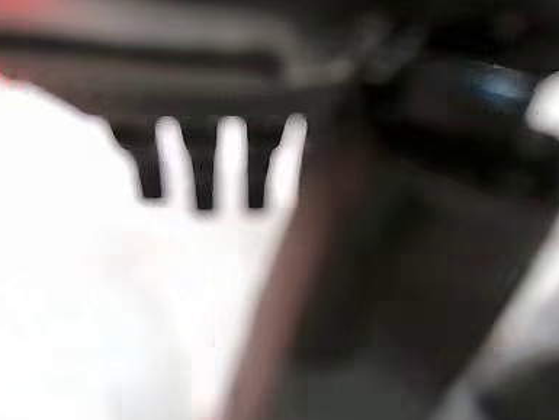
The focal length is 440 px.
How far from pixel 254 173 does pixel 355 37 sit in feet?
0.326

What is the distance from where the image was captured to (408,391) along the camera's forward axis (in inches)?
2.75

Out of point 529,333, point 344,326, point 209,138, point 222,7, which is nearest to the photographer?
point 222,7

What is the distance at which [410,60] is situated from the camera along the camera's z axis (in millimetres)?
51

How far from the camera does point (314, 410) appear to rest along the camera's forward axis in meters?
0.079

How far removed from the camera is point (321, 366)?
0.072 metres

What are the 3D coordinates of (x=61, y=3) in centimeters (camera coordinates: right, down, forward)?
(-2.0, -1.9, 4.1)

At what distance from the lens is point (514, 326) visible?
1.400 feet

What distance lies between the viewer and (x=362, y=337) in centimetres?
6.6

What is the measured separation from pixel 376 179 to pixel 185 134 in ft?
0.270

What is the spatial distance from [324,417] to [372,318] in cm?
2.8

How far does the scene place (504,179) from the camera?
0.165 feet

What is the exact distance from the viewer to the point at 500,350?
40.8cm

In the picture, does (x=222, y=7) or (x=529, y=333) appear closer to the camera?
(x=222, y=7)

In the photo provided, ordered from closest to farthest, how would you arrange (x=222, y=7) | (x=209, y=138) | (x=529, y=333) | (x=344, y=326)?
(x=222, y=7)
(x=344, y=326)
(x=209, y=138)
(x=529, y=333)

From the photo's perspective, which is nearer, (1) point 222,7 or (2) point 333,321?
(1) point 222,7

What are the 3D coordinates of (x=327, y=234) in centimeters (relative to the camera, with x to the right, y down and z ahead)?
(0.7, 0.4, 6.2)

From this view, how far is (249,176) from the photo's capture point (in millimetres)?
150

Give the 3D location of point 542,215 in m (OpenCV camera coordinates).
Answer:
(0.028, 0.001, 0.050)

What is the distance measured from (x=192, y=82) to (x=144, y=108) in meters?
0.013

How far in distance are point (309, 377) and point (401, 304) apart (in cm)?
2.4

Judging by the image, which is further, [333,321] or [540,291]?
[540,291]
